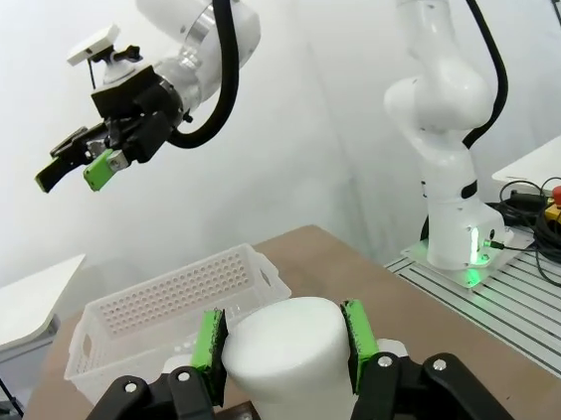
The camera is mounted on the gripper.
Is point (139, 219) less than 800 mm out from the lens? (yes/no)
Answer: No
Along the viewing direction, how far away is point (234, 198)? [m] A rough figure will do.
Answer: ~1.33 m
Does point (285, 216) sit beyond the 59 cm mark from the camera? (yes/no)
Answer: Yes
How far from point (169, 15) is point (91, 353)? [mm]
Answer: ~460 mm
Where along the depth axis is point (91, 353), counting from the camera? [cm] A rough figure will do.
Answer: ~41 cm
